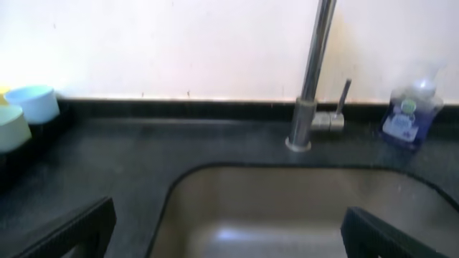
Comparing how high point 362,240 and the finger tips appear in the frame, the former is lower.
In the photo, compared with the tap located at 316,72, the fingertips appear lower.
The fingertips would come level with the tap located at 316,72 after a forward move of 317 mm.
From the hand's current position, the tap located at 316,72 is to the right.
